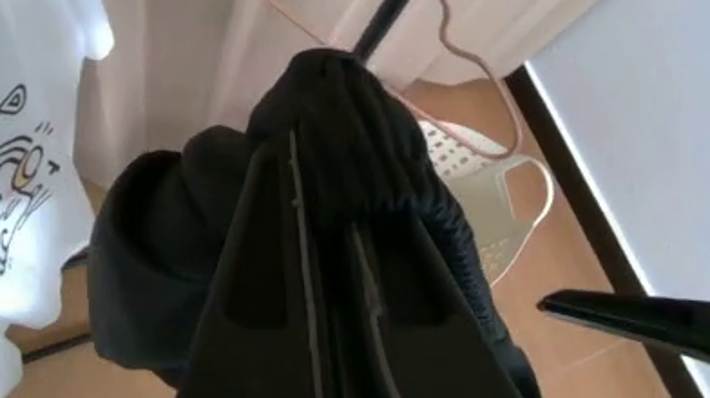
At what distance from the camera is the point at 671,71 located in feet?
4.509

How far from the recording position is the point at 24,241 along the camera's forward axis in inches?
26.73

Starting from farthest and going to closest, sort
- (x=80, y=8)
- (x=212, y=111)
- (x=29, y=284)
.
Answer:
(x=212, y=111), (x=29, y=284), (x=80, y=8)

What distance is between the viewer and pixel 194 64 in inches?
37.35

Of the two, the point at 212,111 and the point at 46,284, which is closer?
the point at 46,284

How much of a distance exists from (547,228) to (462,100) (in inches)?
16.64

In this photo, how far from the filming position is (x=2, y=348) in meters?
0.737

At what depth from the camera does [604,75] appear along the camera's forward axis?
152.3 cm

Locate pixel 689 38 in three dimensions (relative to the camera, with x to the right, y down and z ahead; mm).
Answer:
(687, -336, 1319)

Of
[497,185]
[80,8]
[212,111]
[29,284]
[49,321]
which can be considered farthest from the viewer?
[497,185]

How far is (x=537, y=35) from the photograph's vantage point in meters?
1.549

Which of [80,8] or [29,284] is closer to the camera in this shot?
[80,8]

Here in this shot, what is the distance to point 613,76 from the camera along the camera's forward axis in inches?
59.06

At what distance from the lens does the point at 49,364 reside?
45.00 inches

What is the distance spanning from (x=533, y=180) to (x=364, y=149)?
121.3 centimetres

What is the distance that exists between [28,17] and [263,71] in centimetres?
68.4

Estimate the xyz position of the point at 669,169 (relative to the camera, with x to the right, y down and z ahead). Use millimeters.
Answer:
(705, -70, 1448)

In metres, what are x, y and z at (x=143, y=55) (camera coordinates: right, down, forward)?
(-0.351, -0.241, 0.942)

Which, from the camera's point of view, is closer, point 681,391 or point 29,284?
point 29,284

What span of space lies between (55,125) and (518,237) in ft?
3.011

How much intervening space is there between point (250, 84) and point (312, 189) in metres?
1.107

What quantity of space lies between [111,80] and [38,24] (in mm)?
363

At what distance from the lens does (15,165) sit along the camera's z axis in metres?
0.553
